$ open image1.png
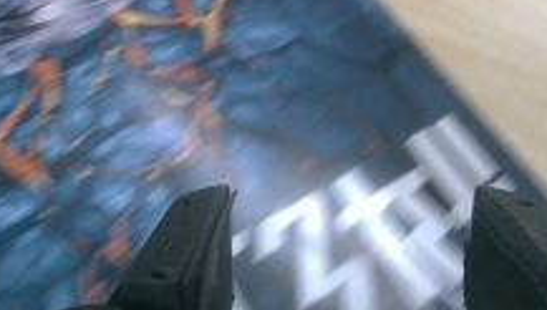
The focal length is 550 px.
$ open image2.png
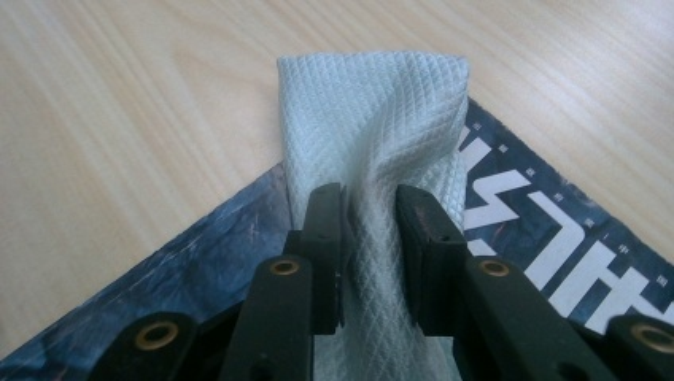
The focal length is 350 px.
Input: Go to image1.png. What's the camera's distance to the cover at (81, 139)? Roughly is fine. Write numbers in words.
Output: seventeen centimetres
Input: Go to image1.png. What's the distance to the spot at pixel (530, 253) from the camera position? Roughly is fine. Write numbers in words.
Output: seven centimetres
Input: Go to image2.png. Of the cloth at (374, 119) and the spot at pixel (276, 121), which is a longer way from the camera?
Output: the spot at pixel (276, 121)
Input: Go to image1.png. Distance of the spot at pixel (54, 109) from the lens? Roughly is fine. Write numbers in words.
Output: eighteen centimetres
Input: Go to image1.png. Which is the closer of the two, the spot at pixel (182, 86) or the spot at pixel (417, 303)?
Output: the spot at pixel (417, 303)
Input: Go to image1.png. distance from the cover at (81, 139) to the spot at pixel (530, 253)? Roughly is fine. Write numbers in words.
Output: thirteen centimetres
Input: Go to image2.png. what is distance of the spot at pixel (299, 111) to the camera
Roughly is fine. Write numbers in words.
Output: twelve centimetres
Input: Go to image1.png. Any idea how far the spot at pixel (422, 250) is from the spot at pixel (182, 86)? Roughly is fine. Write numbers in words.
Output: nine centimetres
